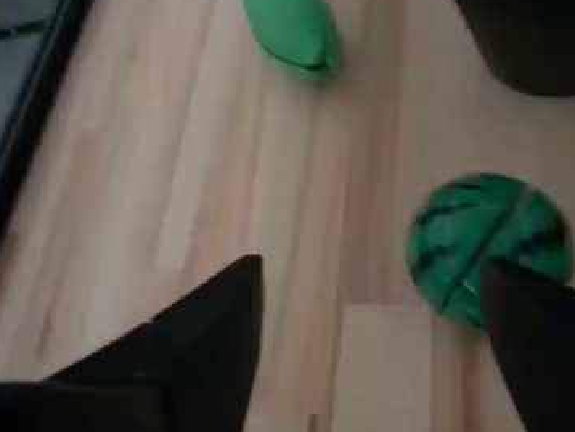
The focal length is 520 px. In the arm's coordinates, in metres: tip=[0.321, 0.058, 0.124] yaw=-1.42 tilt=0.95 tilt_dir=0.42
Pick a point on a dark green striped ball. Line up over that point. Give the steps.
Dark green striped ball: pixel (489, 216)
Where the gripper would land: (467, 398)
Offset right in the image ≈ 0.023 m
Offset up in the image ≈ 0.051 m
Image right, in the arm's axes = (cos(yaw), sin(yaw)) = (cos(-1.42), sin(-1.42)) = (0.150, -0.989)
Image up, in the arm's axes = (-sin(yaw), cos(yaw)) = (0.989, 0.150)
Move = offset right · image right + offset up · image up = 0.023 · (0.150, -0.989) + 0.051 · (0.989, 0.150) = (0.054, -0.015) m
Target = tip + move = (0.321, 0.058) + (0.054, -0.015) = (0.375, 0.043) m
Distance to move = √(0.054² + (-0.015)²) = 0.056 m
Already lined up (within 0.02 m)? 0.056 ≥ 0.02, so no
